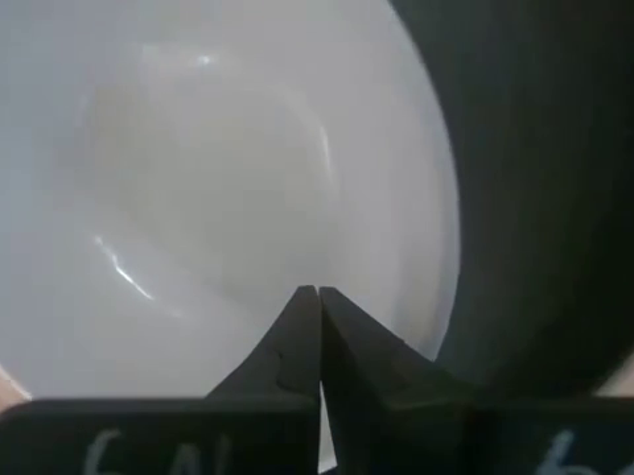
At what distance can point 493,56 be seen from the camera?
120 mm

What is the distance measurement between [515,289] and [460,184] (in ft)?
0.121

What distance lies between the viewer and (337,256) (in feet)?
0.473

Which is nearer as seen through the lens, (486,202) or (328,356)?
(328,356)

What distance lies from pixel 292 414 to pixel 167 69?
12.7 cm

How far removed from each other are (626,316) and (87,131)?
173mm

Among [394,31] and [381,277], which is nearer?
[394,31]

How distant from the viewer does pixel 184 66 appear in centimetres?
13.1

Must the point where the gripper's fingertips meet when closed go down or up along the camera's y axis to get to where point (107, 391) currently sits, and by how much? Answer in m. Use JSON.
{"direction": "down", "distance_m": 0.032}

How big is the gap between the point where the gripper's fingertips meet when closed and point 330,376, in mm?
22

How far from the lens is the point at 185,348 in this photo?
0.149 metres

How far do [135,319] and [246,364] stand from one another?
0.100 meters

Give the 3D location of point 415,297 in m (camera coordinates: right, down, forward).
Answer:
(0.032, 0.020, 0.146)

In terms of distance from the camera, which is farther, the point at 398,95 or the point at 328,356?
the point at 398,95

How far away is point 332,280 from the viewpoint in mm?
146

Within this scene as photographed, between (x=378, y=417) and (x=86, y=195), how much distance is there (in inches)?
4.98

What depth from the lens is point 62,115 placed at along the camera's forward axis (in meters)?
0.134

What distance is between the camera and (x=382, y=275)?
0.144 meters

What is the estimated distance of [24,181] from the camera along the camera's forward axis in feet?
0.438

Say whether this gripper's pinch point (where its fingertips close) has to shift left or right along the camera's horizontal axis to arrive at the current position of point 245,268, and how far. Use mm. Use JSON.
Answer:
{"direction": "left", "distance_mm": 27}

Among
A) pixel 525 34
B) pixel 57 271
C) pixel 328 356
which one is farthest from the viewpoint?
pixel 57 271

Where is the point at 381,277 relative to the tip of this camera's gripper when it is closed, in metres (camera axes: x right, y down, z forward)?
(0.019, -0.005, 0.035)

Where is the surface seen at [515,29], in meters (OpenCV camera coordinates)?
(0.052, -0.055, 0.116)

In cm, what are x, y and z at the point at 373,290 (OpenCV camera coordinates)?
(1.8, 1.8, 14.6)

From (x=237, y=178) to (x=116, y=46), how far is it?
2.18 inches

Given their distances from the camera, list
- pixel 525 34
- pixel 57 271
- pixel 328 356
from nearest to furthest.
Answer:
1. pixel 328 356
2. pixel 525 34
3. pixel 57 271

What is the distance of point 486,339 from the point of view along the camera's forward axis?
0.144m
